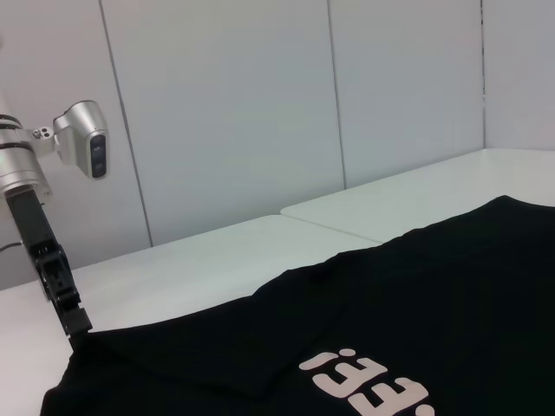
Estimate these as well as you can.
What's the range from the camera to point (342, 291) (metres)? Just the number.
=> 0.577
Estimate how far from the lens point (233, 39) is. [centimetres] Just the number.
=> 89.9
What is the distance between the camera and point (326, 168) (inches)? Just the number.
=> 41.0
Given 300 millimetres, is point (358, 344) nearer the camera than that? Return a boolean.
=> false
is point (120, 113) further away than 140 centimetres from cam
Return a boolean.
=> false
